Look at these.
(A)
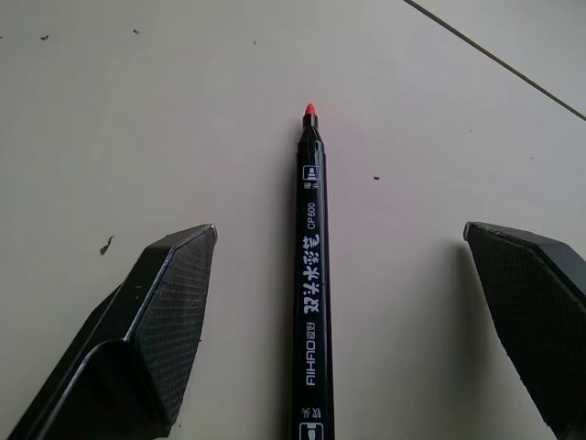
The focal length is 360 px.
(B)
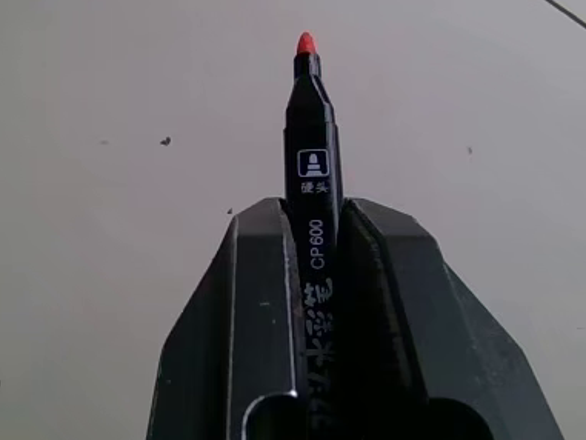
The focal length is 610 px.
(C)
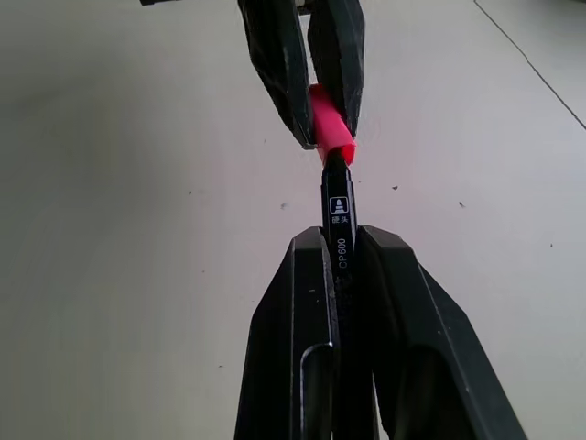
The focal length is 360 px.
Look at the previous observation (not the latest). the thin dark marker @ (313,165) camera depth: 98 millimetres.
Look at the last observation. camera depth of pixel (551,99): 259 millimetres.
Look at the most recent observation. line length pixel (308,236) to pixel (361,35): 77 millimetres.
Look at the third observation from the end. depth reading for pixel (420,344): 93 millimetres.
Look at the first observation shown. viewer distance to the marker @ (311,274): 94 millimetres.
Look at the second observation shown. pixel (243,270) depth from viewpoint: 72 millimetres.
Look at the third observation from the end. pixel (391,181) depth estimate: 119 millimetres.
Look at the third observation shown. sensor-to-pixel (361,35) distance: 120 millimetres.
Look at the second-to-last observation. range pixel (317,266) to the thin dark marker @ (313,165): 18 millimetres.
